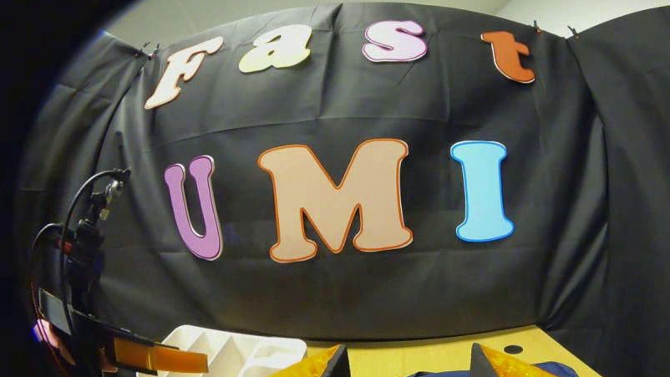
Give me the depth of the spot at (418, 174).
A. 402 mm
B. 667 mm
B
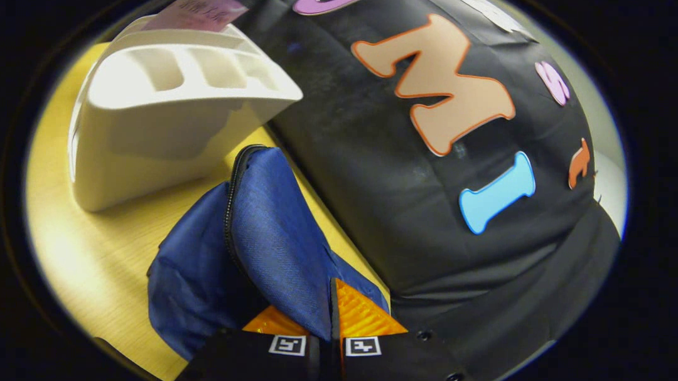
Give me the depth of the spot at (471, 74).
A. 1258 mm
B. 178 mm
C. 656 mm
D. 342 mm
D
